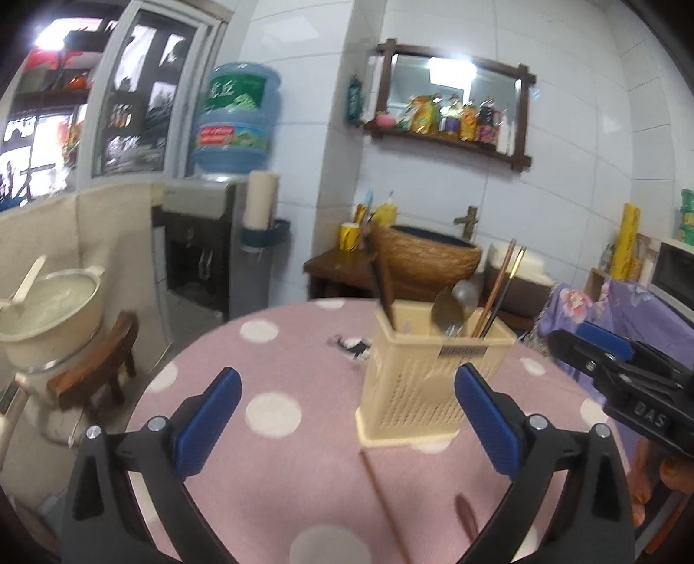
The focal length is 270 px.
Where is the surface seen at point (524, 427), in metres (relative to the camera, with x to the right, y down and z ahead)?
(0.056, 0.043, 0.063)

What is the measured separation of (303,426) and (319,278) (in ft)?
2.337

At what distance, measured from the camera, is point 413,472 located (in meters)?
0.241

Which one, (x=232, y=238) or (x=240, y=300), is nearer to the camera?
(x=232, y=238)

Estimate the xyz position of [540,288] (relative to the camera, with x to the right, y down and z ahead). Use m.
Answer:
(0.574, -0.011, 0.643)

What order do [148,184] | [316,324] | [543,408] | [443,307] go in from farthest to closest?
[148,184] > [316,324] > [543,408] > [443,307]

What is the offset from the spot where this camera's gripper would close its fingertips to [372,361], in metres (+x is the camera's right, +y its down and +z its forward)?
(0.025, 0.036, 0.135)

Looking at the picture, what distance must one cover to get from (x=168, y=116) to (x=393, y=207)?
104.3cm

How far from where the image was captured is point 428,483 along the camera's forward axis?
225 millimetres

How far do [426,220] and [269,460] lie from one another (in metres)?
1.144

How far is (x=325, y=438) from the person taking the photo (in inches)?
10.90

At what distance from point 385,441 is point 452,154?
46.13 inches

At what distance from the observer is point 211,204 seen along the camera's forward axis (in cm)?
66.1

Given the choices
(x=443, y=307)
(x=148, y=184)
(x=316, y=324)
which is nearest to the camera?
(x=443, y=307)

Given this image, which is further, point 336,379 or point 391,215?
point 391,215

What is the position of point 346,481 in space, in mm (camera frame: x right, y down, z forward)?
(-2, 195, 225)

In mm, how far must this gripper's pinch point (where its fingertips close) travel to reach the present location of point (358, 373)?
285

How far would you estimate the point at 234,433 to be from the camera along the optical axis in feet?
0.833

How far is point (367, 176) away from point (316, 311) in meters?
0.858

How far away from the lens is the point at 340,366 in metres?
0.410

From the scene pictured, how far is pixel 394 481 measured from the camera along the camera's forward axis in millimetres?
229

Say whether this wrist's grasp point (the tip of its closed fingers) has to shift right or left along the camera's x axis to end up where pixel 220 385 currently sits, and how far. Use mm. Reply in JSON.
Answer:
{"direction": "left", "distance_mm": 49}

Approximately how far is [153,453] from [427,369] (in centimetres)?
22.0

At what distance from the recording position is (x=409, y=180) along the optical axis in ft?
3.677

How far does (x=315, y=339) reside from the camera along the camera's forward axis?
0.471 m

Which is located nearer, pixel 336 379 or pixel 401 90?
pixel 336 379

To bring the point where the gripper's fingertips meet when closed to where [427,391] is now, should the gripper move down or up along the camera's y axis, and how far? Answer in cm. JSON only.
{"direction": "down", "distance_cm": 6.4}
